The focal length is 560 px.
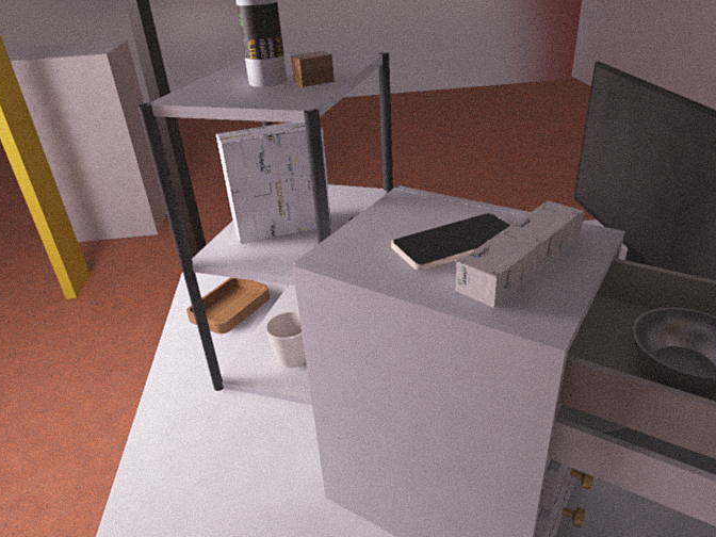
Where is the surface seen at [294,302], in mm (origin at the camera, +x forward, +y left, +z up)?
(1317, 149, -79)

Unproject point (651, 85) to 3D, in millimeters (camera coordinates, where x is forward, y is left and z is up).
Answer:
(1066, -564, 351)

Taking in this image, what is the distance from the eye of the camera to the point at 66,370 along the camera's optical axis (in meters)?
2.28

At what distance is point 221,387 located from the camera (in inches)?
43.30

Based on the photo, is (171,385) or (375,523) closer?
(375,523)

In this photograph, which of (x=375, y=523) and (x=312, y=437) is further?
(x=312, y=437)

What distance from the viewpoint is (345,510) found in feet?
2.82

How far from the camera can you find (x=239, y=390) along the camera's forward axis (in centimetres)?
109.6

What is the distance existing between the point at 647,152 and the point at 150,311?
7.148 feet

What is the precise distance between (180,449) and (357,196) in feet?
1.91

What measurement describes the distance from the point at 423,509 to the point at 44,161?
247.5 cm

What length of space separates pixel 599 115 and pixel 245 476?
1.06m

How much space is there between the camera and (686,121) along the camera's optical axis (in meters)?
0.98

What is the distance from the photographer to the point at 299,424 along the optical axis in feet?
3.33

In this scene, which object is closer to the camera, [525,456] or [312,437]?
[525,456]

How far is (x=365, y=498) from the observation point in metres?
0.81

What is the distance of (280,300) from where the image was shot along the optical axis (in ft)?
4.34

